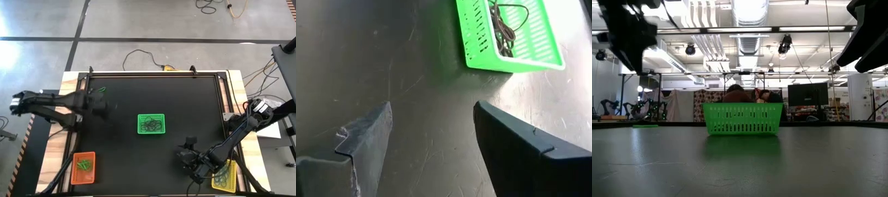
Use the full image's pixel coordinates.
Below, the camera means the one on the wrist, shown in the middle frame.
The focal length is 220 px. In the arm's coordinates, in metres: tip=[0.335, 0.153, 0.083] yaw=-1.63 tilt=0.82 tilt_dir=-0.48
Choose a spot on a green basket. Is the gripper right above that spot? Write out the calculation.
Green basket: pixel (505, 15)
Going straight down, the gripper lands at: (384, 134)
Error right in the image ≈ 0.167 m
Error up in the image ≈ 0.174 m
Image right, in the arm's axes = (cos(yaw), sin(yaw)) = (cos(-1.63), sin(-1.63)) = (-0.059, -0.998)
Image up, in the arm's axes = (-sin(yaw), cos(yaw)) = (0.998, -0.059)
Move = error right · image right + error up · image up = 0.167 · (-0.059, -0.998) + 0.174 · (0.998, -0.059) = (0.164, -0.177) m
New position = tip + move = (0.335, 0.153) + (0.164, -0.177) = (0.499, -0.024) m
Distance to move = √(0.164² + (-0.177)²) = 0.241 m
Lined up (within 0.02 m)? 0.241 ≥ 0.02, so no
